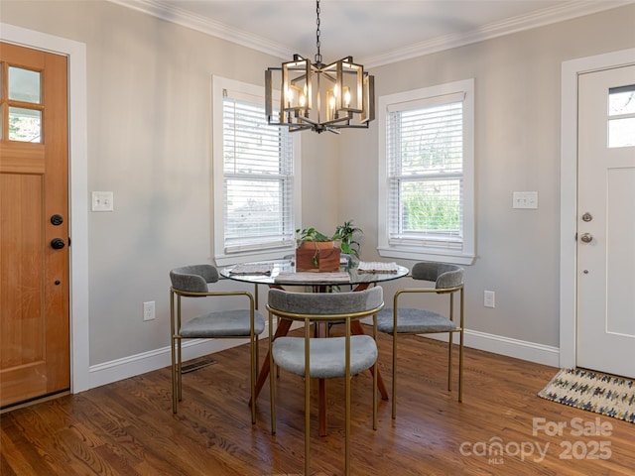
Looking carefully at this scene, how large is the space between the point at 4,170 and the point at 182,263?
4.04 ft

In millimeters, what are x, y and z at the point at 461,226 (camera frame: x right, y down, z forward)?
(1182, -93, 3607)

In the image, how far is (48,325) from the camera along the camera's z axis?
258cm

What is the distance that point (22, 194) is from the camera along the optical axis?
2465 mm

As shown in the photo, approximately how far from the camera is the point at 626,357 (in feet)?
9.45

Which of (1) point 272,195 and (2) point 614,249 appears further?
(1) point 272,195

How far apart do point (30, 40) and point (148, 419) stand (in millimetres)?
2181

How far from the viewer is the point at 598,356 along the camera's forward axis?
118 inches

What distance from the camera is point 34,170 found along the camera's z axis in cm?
249

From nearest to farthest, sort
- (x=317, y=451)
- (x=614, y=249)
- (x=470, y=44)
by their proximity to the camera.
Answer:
(x=317, y=451)
(x=614, y=249)
(x=470, y=44)

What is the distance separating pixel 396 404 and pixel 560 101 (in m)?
2.31

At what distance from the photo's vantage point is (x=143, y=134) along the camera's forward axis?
2.98 m

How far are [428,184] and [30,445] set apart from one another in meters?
3.24

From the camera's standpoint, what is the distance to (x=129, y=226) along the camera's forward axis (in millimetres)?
2922

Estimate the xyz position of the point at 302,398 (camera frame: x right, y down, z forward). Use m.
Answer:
(-0.09, 0.95, 2.62)

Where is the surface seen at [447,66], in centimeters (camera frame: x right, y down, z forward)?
(107, -140, 360)

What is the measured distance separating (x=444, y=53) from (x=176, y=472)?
348 centimetres

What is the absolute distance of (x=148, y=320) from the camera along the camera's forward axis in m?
3.06

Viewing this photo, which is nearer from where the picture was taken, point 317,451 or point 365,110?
point 317,451

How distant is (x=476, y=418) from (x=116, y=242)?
240 centimetres

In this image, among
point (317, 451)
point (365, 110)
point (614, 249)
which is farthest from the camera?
point (614, 249)

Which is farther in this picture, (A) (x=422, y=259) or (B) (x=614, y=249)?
(A) (x=422, y=259)

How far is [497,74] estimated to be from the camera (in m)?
3.34
